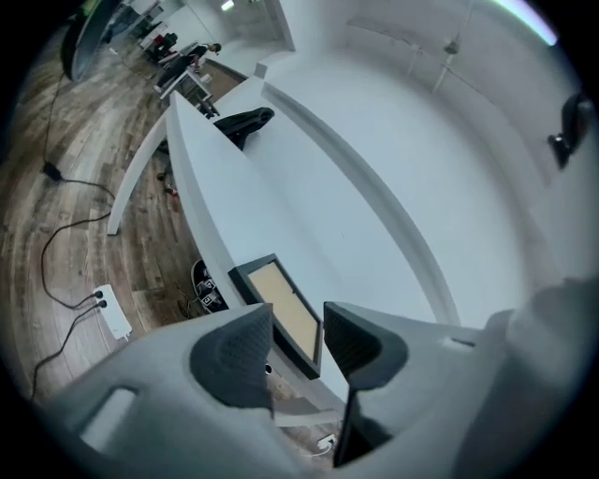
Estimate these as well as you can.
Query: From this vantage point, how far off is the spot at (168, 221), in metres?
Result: roughly 0.84 metres
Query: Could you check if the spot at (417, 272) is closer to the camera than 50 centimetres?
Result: no
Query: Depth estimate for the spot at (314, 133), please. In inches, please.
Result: roughly 49 inches
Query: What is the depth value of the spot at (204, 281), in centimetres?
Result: roughly 77 centimetres
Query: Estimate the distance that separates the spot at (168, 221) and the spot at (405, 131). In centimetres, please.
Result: roughly 210 centimetres
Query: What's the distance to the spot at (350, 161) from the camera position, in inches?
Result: roughly 45 inches
